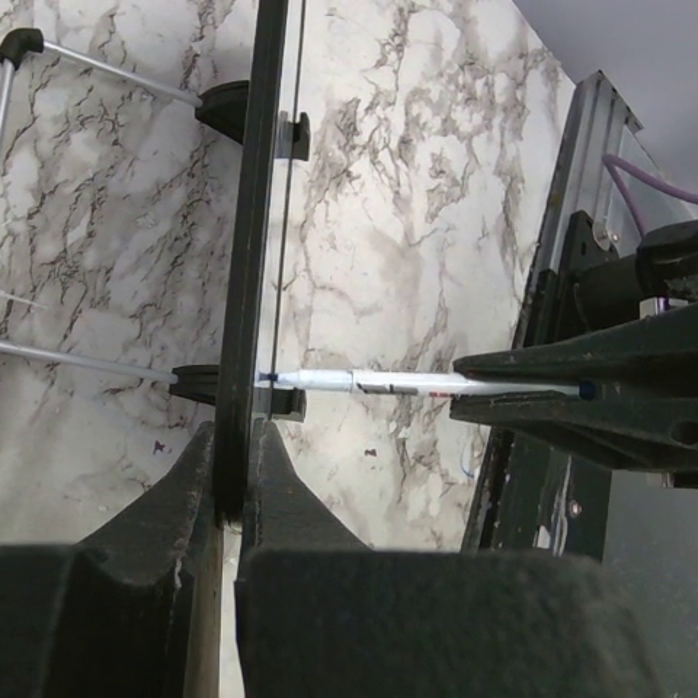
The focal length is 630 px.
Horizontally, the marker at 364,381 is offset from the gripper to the right.
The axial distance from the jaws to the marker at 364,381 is 6.9 cm.
